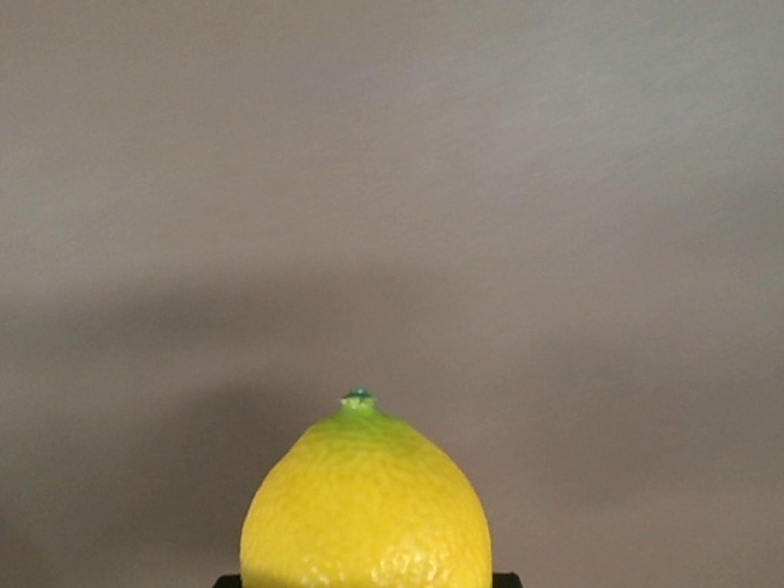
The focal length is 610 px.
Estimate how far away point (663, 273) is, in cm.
27.7
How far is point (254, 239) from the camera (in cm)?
26.8
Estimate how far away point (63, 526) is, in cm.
30.3
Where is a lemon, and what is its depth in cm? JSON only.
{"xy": [365, 546], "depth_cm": 12.6}
